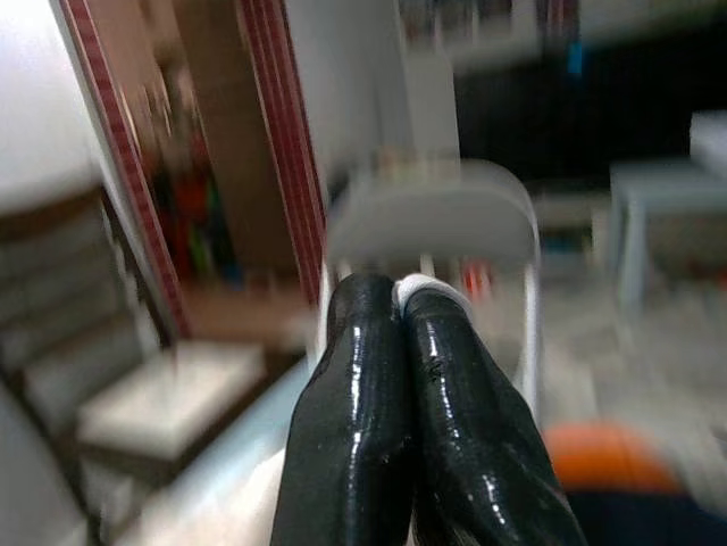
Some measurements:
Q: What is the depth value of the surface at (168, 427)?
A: approximately 82.1 centimeters
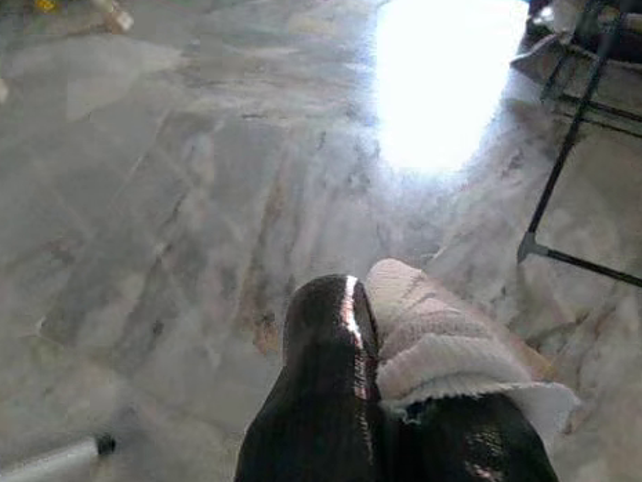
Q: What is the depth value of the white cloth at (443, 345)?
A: approximately 6.6 centimeters
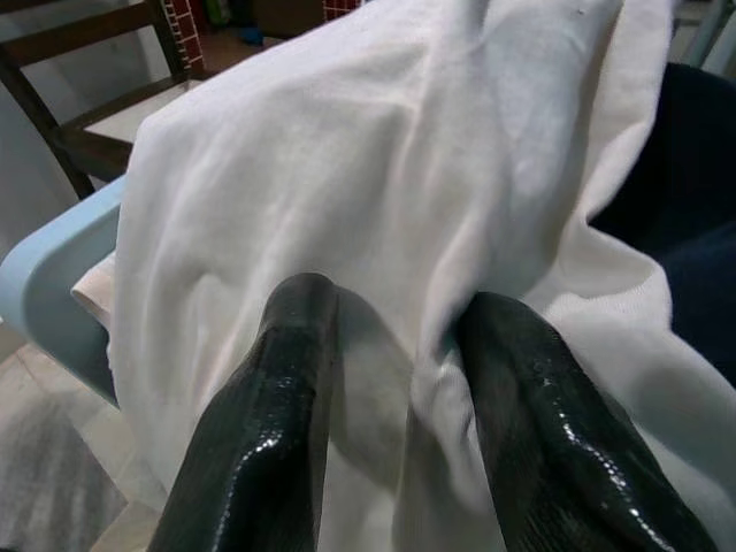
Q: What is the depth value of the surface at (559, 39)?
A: approximately 11.1 centimeters
